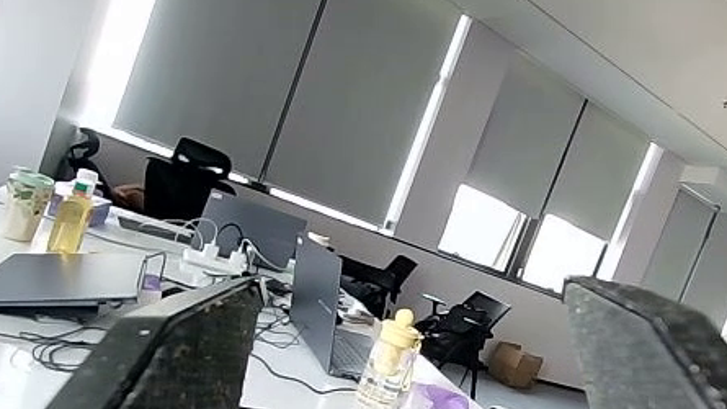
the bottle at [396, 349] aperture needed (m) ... 0.08
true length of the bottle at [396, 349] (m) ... 0.19
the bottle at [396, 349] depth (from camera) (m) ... 0.90
